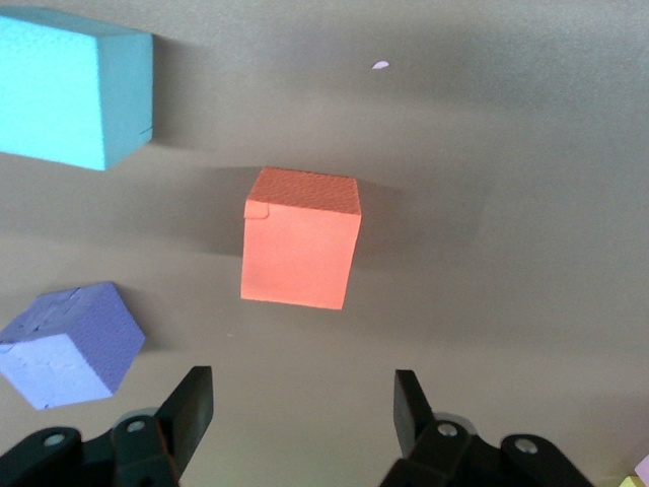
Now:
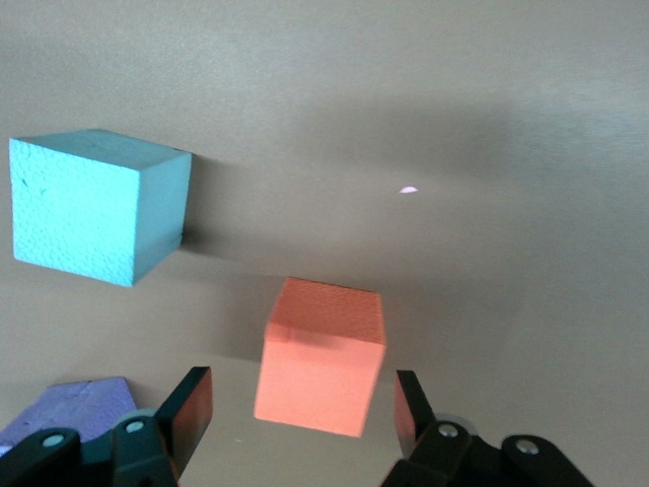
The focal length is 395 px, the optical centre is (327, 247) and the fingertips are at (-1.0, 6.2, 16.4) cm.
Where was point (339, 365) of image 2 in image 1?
[318, 237]
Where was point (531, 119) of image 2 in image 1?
out of view
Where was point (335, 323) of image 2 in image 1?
[312, 200]
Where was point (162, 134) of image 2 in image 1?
[116, 12]
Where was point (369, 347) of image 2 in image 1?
[347, 218]
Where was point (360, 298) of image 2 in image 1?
[337, 182]
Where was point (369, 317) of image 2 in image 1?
[346, 195]
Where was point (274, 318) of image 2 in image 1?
[252, 196]
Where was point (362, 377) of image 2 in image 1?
[341, 249]
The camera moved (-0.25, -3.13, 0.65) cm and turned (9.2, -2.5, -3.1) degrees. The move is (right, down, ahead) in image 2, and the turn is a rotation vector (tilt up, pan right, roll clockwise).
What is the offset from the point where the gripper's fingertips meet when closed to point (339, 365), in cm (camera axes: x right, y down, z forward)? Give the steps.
Same point in image 1: (318, 237)
Lens distortion: small
With the camera's turn undone = (318, 237) rotated by (-9.2, 2.5, 3.1) degrees = (334, 301)
Shift in y = 301 − 365 = -64 px
Pixels from centre = 301 − 247 = 54 px
Depth = (focal length × move down − pixels from centre × move ahead) / shift = (395 × (-3.13) − 54 × 0.65) / (-64) = (-1236.35 − 35.1) / (-64) = -1271.45 / (-64) = 19.9 cm
Right of the camera = (x − centre x) × depth / focal length = (339 − 327) × 19.9 / 395 = 0.6 cm
Down from the camera = (y − centre y) × depth / focal length = (365 − 247) × 19.9 / 395 = 5.9 cm
From the fingertips = (right, down, depth) − fingertips = (0.6, 5.9, 19.9) − (-1.0, 6.2, 16.4) = (1.6, -0.3, 3.5) cm
Would closing now pinch that exact spot? no
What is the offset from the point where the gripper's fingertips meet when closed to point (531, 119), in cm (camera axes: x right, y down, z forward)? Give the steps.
Same point in image 1: out of view, so can't triangulate
Estimated depth ≈ 21.0 cm
Right of the camera ≈ 11.0 cm
Down from the camera ≈ -6.9 cm
From the fingertips = (right, down, depth) − fingertips = (11.0, -6.9, 21.0) − (-1.0, 6.2, 16.4) = (12.0, -13.1, 4.6) cm
Would closing now pinch that exact spot? no
